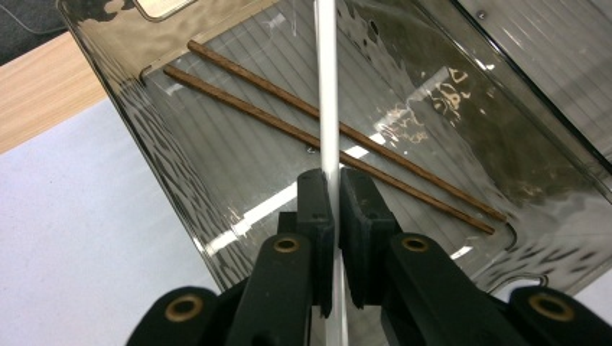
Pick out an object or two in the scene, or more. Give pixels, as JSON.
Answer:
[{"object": "white chopstick", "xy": [326, 87]}]

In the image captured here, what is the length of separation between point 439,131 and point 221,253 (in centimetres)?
15.9

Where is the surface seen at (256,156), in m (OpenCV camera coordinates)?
(-0.034, -0.012, 0.217)

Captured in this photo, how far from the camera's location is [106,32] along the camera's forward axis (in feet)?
0.659

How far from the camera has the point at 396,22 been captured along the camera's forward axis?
0.594 feet

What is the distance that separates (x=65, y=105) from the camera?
250 mm

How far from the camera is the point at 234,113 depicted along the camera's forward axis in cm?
22.6

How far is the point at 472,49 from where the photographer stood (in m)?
0.151

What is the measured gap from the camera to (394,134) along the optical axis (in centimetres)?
21.6

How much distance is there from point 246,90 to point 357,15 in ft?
0.304

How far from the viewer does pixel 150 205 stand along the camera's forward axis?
0.214 meters

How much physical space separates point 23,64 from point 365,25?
0.279 metres

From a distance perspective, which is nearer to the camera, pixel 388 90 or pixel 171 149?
pixel 171 149

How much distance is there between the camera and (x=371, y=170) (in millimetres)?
207

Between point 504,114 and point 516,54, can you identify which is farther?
point 516,54

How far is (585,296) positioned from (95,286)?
0.306m

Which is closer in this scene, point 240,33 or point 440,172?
point 440,172

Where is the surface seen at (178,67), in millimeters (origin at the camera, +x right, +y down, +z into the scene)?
(-97, -80, 236)
